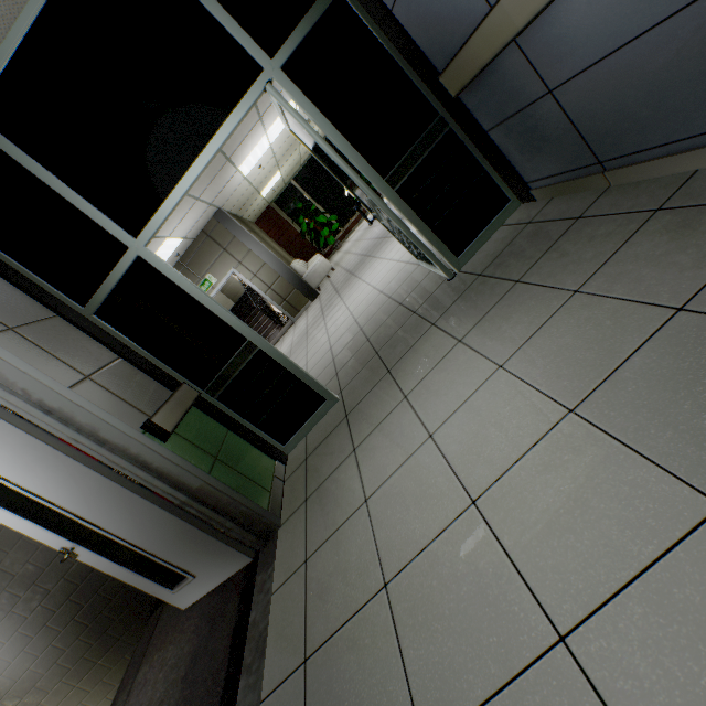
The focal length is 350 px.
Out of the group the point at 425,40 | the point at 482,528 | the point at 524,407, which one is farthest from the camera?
the point at 425,40

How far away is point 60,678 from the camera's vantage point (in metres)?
3.66

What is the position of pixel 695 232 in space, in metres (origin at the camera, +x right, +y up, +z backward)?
(1.35, 0.48, -1.39)

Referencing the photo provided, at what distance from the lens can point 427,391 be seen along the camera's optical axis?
2.15m

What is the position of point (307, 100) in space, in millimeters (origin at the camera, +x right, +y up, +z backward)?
(-327, 1802, -2523)

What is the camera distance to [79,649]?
3580mm

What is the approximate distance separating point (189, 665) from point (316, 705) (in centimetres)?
141

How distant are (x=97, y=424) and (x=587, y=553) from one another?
2.45m

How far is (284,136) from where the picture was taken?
30.2ft

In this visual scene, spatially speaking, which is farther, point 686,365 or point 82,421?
point 82,421

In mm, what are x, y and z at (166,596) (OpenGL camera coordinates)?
(-1451, -1888, -2740)

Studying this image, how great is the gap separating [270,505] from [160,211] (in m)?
2.32

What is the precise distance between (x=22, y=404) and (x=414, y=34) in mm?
3270

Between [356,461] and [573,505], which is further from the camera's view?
[356,461]

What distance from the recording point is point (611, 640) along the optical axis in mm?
821

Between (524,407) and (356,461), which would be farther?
(356,461)

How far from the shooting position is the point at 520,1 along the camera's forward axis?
1.54 meters

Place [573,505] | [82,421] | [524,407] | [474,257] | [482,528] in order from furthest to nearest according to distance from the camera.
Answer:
[474,257]
[82,421]
[524,407]
[482,528]
[573,505]

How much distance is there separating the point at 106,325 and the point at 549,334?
3.10m

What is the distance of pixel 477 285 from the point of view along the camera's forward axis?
258cm

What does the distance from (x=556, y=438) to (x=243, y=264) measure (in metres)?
9.21

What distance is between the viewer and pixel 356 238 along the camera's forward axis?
39.1ft

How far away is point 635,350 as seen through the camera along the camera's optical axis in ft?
4.12
